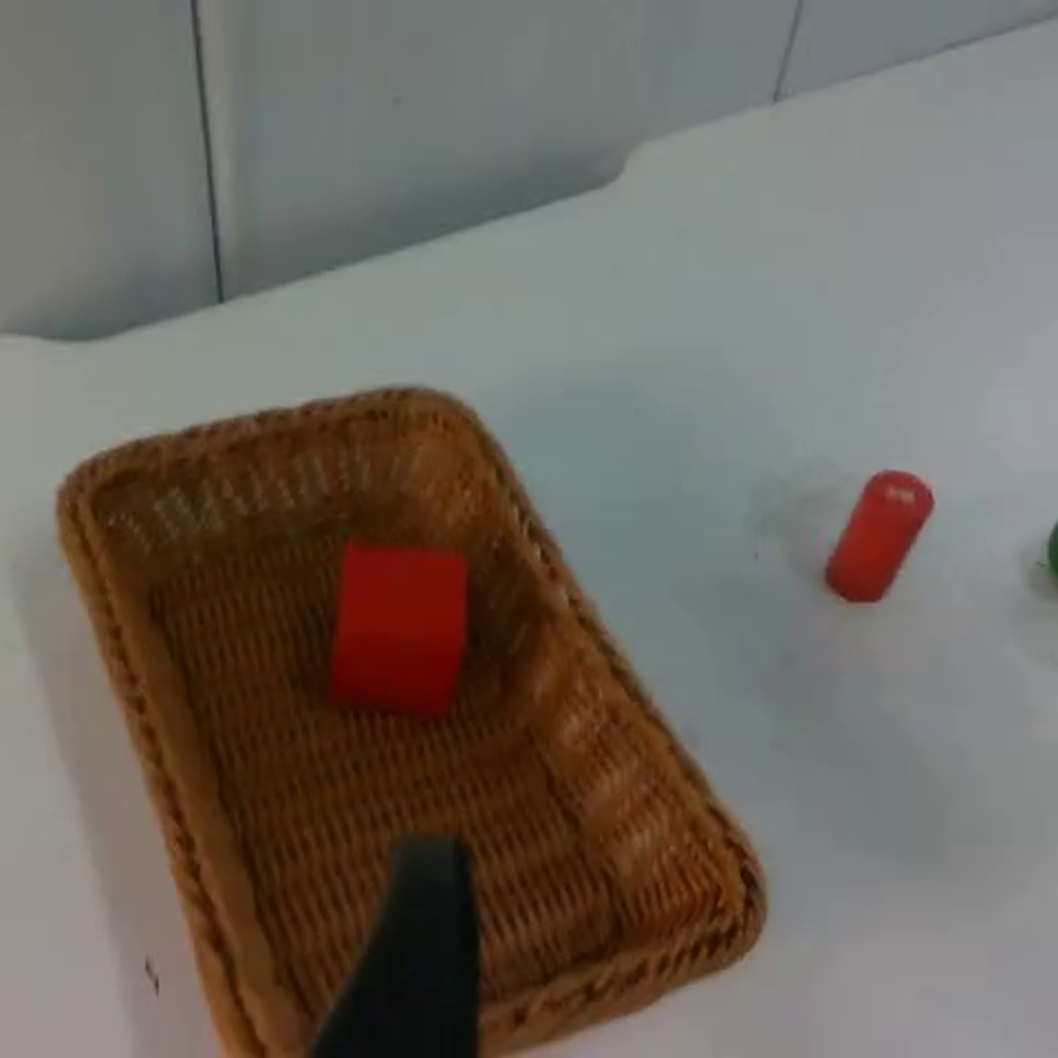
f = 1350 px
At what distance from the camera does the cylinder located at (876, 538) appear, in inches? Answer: 23.0 inches
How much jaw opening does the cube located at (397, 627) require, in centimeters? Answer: 4.9 centimeters
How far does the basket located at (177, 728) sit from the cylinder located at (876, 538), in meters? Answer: 0.308 meters
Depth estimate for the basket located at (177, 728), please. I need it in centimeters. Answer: 51.6 centimeters
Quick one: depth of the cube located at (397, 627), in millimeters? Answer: 513 millimeters
